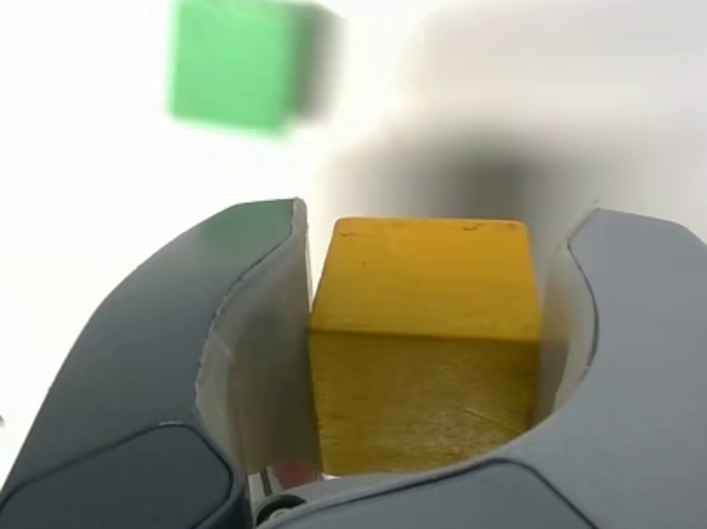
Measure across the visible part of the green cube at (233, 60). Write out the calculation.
Physical span ~ 4.2 cm
Edges: (174, 51), (305, 71)
Span in the image = sqrt((305 - 174)**2 + (71 - 51)**2) = 133 px
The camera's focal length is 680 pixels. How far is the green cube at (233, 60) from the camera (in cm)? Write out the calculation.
Distance = focal length * physical span / span in the image = 680 * 4.2 / 133 = 21.5 cm
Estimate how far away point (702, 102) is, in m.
0.229
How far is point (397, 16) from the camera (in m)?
0.231
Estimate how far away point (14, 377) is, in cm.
32.6
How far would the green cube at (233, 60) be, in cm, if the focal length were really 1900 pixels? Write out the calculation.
Distance = focal length * physical span / span in the image = 1900 * 4.2 / 133 = 60.0 cm
